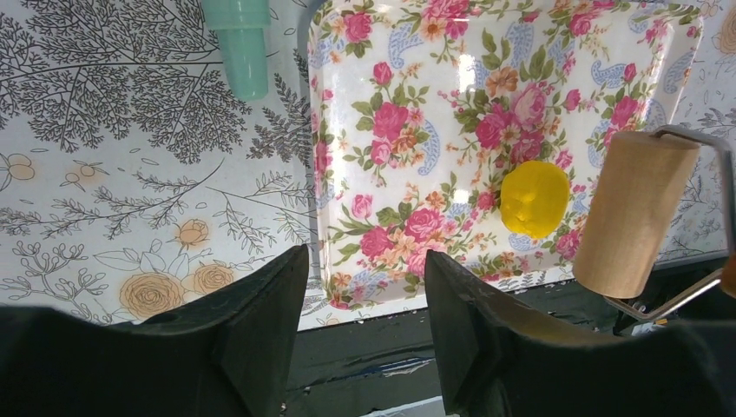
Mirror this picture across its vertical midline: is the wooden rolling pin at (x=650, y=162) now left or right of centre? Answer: left
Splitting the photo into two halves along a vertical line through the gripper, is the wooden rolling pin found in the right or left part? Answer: right
